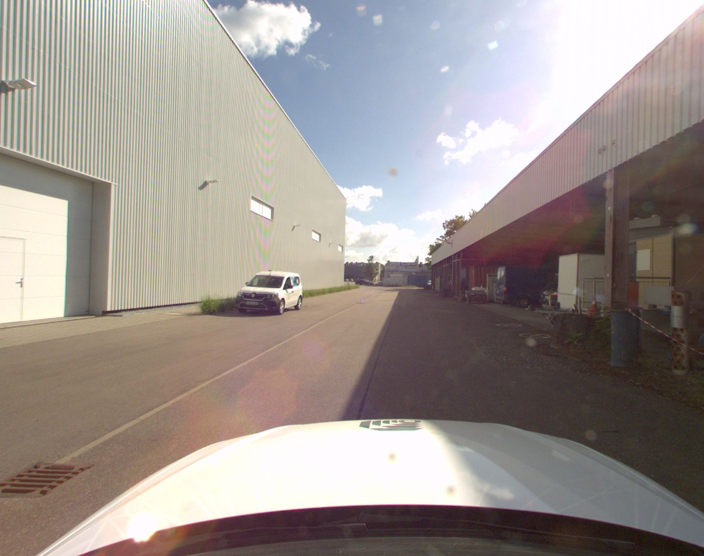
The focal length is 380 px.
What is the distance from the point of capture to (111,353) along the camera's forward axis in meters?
7.78

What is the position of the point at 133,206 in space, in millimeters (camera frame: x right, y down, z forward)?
(-7829, -2547, 14364)

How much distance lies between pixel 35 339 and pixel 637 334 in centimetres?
1279

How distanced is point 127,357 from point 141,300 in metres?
8.28

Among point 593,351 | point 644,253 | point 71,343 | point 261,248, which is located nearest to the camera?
point 593,351

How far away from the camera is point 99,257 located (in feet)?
43.8

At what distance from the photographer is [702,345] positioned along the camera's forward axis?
6.13 metres

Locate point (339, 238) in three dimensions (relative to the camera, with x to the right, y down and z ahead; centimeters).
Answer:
(-164, -577, 5673)

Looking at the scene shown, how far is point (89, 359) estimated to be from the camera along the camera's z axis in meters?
7.34

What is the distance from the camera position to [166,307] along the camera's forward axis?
16.8 meters

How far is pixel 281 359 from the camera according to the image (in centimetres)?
765

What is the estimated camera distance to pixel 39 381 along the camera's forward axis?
589 centimetres

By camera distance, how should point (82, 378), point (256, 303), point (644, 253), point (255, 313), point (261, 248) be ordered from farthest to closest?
point (261, 248) → point (255, 313) → point (256, 303) → point (644, 253) → point (82, 378)

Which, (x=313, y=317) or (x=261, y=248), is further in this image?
(x=261, y=248)

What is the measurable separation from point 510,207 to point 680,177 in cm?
573

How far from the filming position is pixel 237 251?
2280cm

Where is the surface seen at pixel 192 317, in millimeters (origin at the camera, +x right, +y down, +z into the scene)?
(-5575, 1383, 13884)

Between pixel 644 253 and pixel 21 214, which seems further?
pixel 21 214

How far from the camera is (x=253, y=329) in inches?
460

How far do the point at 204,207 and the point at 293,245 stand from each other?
1492cm

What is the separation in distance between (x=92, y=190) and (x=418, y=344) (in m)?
12.0

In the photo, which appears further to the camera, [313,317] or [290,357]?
[313,317]

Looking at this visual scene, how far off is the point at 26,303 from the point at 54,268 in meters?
1.28
